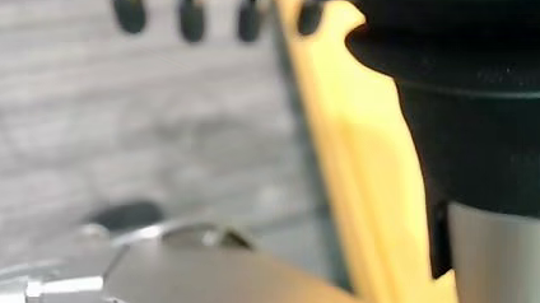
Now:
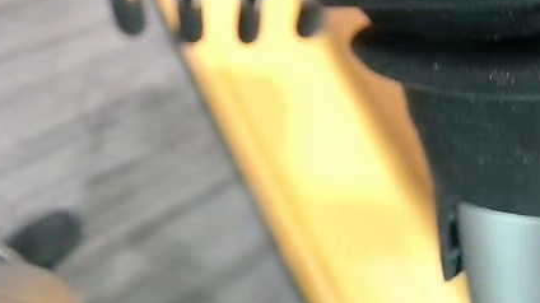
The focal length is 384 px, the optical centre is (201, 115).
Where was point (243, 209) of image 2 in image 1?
[317, 246]
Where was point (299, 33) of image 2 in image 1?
on the gripper
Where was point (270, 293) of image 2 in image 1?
out of view
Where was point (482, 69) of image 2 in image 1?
on the gripper
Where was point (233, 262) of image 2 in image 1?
hidden
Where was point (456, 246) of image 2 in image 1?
on the gripper
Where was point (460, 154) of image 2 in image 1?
on the gripper
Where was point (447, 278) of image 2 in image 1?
on the gripper
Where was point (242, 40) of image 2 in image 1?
on the gripper
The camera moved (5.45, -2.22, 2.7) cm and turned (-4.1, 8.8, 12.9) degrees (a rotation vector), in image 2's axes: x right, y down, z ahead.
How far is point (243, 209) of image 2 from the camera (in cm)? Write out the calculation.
Same point in image 1: (317, 246)
Lens distortion: small
With the camera's turn undone = (317, 246) rotated by (4.1, -8.8, -12.9) degrees = (275, 191)
Disparity in x = 275 - 243 = 32 px
Pixels from centre = 275 - 201 = 74 px
Depth = (focal length * move right - pixels from centre * move ahead) / disparity = (384 * 5.45 - 74 * 2.7) / 32 = (2092.8 - 199.8) / 32 = 1893 / 32 = 59.2 cm
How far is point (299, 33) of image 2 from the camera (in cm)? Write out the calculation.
Same point in image 1: it moves with the camera, so can't triangulate
Estimated depth ~ 17.4 cm
